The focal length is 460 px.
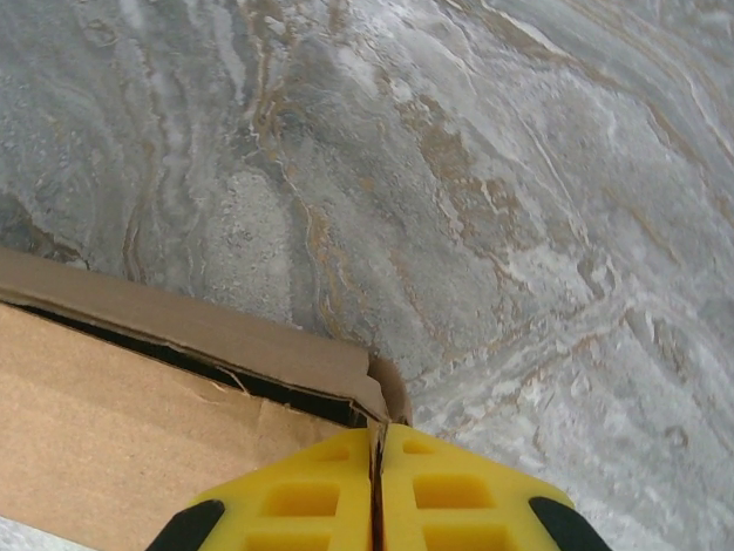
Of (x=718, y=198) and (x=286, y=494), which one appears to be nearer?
(x=286, y=494)

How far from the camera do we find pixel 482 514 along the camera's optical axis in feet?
0.201

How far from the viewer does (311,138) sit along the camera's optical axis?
11.38 inches

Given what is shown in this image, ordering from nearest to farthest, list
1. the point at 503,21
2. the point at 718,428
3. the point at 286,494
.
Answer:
the point at 286,494, the point at 718,428, the point at 503,21

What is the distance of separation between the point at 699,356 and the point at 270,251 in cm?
26.6

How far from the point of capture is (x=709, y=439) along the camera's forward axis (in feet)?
0.866

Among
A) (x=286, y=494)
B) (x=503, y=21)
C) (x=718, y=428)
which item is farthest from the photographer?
(x=503, y=21)

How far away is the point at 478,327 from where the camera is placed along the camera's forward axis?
0.274 metres

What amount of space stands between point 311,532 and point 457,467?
25mm

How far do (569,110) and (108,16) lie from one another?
1.006 ft

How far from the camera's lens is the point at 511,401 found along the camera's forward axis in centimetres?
26.9

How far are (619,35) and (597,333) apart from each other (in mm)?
193

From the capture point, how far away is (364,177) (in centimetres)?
28.6

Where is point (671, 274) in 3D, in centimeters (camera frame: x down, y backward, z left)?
(0.0, -27.5, -18.5)

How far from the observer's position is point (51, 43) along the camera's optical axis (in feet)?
0.984

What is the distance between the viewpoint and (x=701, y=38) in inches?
11.43

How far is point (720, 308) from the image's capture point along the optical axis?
0.892 feet

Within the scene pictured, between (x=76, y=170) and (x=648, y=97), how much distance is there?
36.7 centimetres

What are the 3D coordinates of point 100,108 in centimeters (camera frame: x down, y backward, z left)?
(-10.8, -29.5, 17.2)

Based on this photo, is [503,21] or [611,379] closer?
[611,379]

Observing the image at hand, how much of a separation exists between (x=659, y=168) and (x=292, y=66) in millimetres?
241

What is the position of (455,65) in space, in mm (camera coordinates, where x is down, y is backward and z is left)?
(-135, -292, -57)

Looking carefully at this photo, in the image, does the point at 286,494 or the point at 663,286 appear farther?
the point at 663,286
